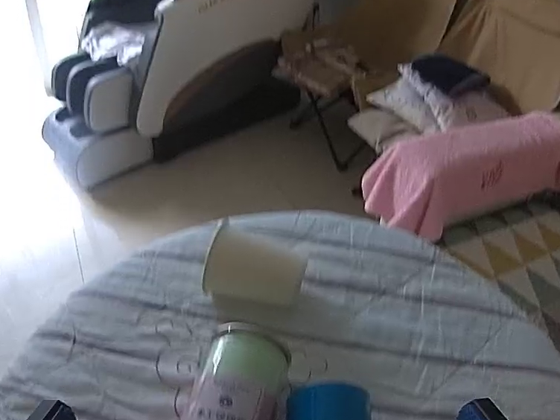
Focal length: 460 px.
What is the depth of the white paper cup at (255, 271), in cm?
41.8
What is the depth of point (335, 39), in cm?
189.0
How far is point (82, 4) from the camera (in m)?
2.21
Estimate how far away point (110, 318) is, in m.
0.44
